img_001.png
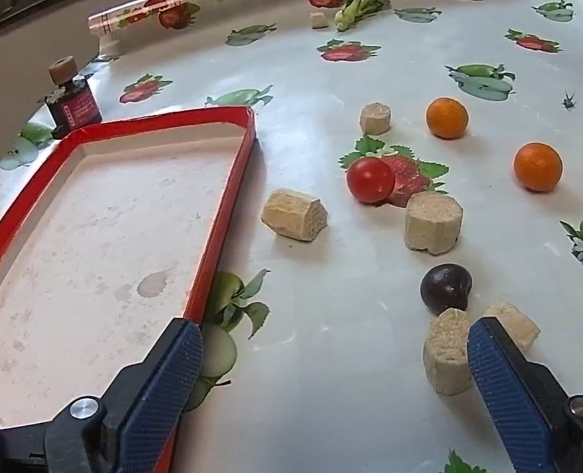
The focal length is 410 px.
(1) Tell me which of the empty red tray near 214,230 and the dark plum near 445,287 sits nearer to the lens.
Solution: The dark plum.
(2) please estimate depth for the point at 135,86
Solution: 0.516 m.
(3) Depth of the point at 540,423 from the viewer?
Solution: 0.065 m.
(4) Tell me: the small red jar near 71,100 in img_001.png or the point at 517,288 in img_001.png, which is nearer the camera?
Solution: The point at 517,288 in img_001.png.
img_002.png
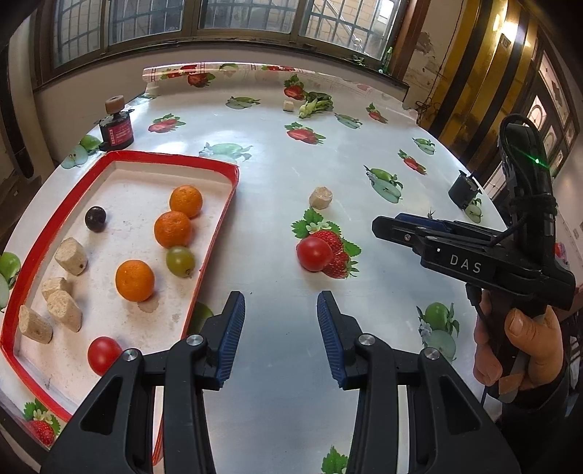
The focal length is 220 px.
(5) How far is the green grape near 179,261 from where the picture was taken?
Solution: 0.172 m.
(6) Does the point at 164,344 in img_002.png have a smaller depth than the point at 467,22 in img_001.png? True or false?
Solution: True.
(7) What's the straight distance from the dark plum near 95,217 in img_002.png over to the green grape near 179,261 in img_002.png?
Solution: 0.122 m.
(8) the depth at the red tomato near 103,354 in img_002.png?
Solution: 0.106 m.
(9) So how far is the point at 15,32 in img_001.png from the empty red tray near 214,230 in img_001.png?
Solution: 1.668 m.
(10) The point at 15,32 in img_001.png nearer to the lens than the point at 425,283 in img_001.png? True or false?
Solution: False.
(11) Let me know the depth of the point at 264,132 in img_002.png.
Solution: 0.373 m.
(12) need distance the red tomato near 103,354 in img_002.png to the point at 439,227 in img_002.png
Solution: 0.292 m.
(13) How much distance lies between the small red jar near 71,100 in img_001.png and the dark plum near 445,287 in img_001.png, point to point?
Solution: 0.432 m.
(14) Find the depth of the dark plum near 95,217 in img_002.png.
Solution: 0.180 m.
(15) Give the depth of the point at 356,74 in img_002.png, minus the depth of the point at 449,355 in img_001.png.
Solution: 0.878 m.
